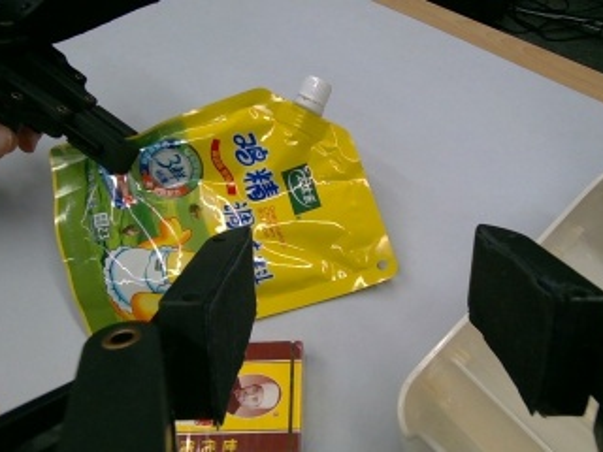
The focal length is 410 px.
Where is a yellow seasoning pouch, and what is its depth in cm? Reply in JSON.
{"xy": [245, 164], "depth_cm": 27.4}
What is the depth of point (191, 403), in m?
0.071
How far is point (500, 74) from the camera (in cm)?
40.5
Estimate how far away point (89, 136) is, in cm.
25.2
